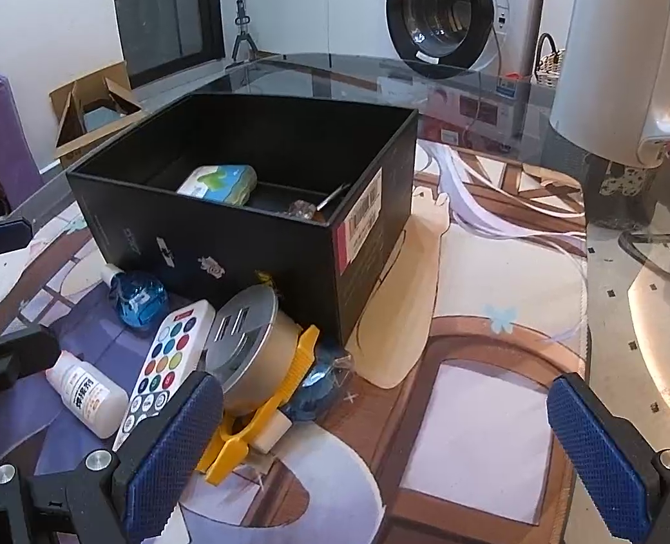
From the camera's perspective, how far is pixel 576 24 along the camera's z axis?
0.947 feet

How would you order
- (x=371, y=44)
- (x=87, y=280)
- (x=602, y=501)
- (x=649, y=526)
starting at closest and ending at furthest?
(x=649, y=526) → (x=602, y=501) → (x=87, y=280) → (x=371, y=44)

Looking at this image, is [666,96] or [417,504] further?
[666,96]

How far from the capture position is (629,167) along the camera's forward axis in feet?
1.02

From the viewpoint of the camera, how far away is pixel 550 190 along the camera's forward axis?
0.892 feet

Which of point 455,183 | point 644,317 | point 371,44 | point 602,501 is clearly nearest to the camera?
point 602,501

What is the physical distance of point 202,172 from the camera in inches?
10.96

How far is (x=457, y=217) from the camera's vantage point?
0.25 meters

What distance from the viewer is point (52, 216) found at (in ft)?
0.99

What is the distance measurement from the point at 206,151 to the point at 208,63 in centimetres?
228.8

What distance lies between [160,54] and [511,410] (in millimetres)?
2463

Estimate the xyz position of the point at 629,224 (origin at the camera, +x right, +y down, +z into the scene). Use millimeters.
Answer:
(228, -38, 246)

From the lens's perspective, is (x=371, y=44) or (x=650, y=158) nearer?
(x=650, y=158)

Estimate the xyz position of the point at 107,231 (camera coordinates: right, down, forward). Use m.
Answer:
(-0.136, -0.023, 0.207)

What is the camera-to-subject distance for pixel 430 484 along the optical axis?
0.14 metres

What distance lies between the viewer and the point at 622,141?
0.985 ft

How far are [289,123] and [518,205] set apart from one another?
0.559 ft

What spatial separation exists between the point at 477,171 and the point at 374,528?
265 mm

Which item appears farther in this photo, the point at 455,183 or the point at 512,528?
the point at 455,183

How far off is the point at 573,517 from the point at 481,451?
0.05 metres

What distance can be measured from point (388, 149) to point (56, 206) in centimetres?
33.1

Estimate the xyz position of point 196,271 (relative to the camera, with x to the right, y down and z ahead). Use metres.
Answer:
(-0.069, 0.000, 0.189)

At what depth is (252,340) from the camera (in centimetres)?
14.4
